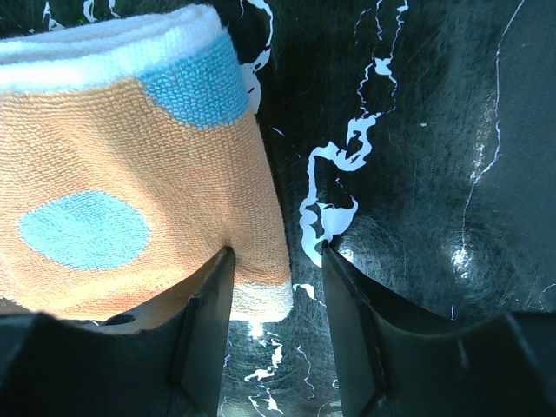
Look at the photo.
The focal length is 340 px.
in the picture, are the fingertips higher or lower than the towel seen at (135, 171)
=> lower
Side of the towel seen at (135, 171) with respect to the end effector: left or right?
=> left
